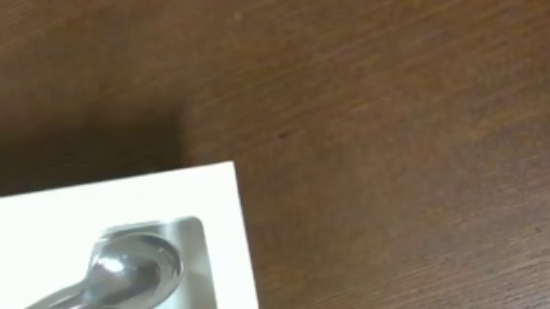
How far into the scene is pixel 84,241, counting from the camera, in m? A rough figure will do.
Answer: 0.28 m
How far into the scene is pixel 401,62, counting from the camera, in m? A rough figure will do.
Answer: 0.27 m
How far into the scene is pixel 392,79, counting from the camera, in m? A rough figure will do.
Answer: 0.27 m
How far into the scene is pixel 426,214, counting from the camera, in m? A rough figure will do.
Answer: 0.27 m
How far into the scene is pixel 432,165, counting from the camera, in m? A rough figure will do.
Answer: 0.27 m
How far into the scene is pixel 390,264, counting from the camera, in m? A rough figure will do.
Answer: 0.27 m
